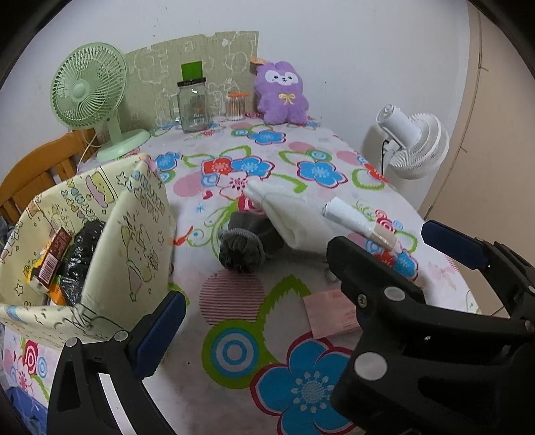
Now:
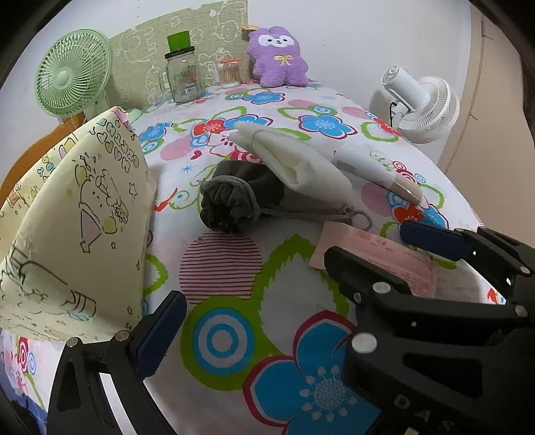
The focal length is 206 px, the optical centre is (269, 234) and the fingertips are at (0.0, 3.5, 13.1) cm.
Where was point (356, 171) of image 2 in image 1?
[342, 222]
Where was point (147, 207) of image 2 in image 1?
[169, 244]
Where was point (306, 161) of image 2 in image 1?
[303, 227]
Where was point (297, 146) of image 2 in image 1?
[298, 212]
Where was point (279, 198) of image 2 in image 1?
[279, 247]
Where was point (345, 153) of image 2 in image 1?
[335, 206]
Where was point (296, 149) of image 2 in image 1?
[297, 215]
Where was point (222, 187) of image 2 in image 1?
[238, 239]
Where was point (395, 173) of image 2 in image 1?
[375, 224]
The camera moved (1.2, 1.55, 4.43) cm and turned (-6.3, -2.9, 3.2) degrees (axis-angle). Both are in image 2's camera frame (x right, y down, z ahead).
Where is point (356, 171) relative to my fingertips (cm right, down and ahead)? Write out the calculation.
Same point in image 1: (342, 222)
Lens distortion: too large to triangulate
Depth by eye: about 17.5 cm
Right of the camera: about 8.2 cm
Down from the camera: about -5.9 cm
From the fingertips = (right, down, depth) - fingertips = (8.2, -5.9, 17.5) - (0.0, 3.5, 13.1) = (8.2, -9.4, 4.4) cm
If I closed now, would that point be between the fingertips? no
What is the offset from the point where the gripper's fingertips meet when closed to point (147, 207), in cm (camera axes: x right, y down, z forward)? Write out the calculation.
Same point in image 1: (169, 244)
Lens distortion: too large to triangulate
Depth by eye: about 15.1 cm
Right of the camera: about -10.3 cm
Down from the camera: about -2.3 cm
From the fingertips = (right, down, depth) - fingertips = (-10.3, -2.3, 15.1) - (0.0, 3.5, 13.1) = (-10.3, -5.8, 2.0) cm
If I closed now, would that point be between the fingertips? no
